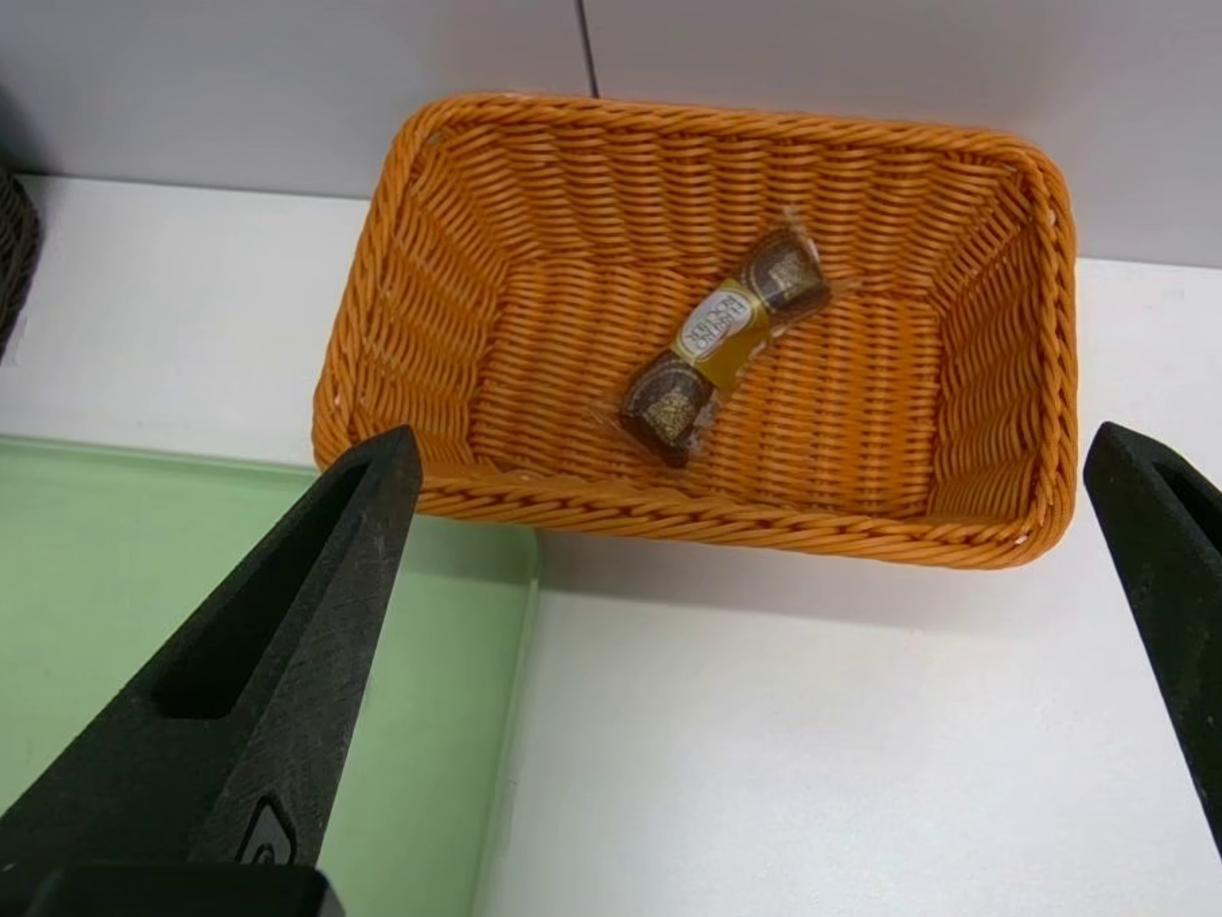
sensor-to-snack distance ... 39.0 cm
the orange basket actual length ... 29.6 cm
